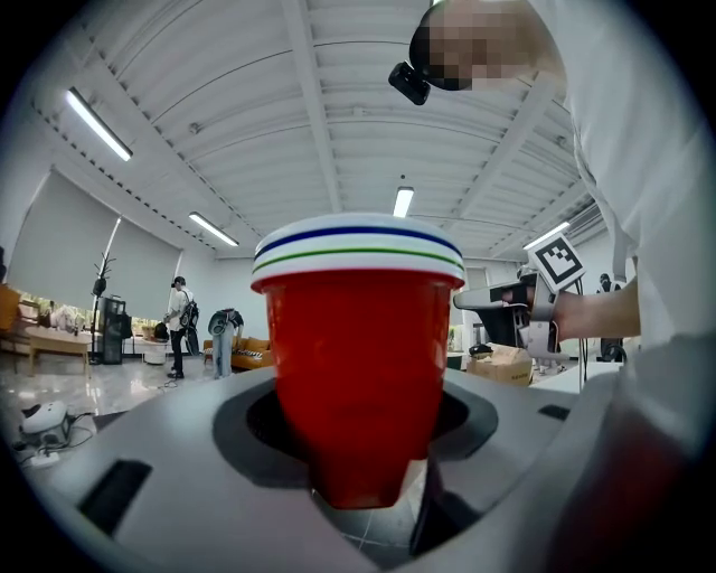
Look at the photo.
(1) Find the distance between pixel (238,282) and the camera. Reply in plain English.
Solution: Along the camera's viewing axis, pixel (238,282) is 145.9 inches out.
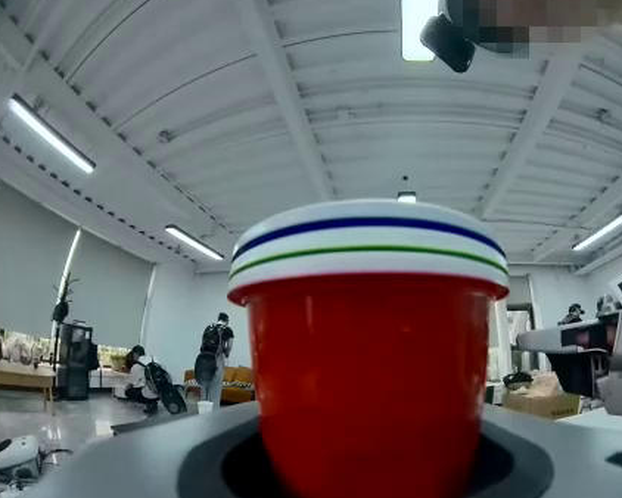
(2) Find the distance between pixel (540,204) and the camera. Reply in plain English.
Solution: Along the camera's viewing axis, pixel (540,204) is 79.4 inches out.
